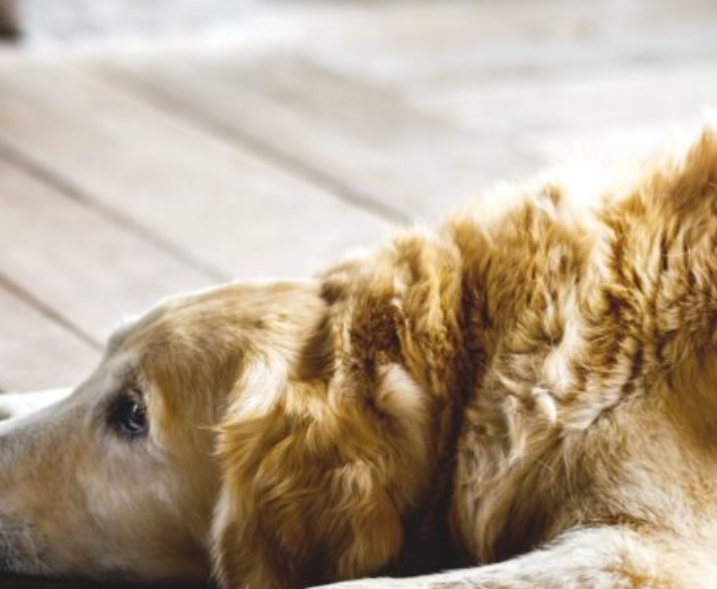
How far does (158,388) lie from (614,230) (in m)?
0.41

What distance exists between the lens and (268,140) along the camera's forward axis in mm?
2960

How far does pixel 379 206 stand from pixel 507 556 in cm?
118

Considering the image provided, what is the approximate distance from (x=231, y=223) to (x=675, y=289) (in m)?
1.11

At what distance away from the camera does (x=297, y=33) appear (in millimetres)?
3606

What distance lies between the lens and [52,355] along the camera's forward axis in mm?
2126

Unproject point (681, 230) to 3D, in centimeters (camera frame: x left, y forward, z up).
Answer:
(-27, 159, 6)

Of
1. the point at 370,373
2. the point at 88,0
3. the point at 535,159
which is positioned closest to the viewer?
the point at 370,373

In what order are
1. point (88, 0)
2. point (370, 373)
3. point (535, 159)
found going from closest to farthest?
point (370, 373)
point (535, 159)
point (88, 0)

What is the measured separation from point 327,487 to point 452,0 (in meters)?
2.53

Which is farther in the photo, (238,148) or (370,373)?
(238,148)

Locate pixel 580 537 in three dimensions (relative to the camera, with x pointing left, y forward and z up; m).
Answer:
(-0.17, 1.47, -0.19)

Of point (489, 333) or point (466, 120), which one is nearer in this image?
point (489, 333)

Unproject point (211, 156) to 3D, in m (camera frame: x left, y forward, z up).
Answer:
(0.23, 2.87, 0.22)

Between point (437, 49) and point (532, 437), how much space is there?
2.11 metres

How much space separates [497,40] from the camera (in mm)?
3627

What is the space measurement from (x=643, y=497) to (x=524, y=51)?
2.17 metres

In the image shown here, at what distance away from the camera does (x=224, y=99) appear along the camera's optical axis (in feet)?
10.4

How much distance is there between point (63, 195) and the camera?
269 cm

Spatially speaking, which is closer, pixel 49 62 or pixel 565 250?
pixel 565 250

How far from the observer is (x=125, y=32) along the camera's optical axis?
3.54 metres

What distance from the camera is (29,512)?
1620 mm

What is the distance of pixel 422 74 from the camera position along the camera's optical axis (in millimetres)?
3373
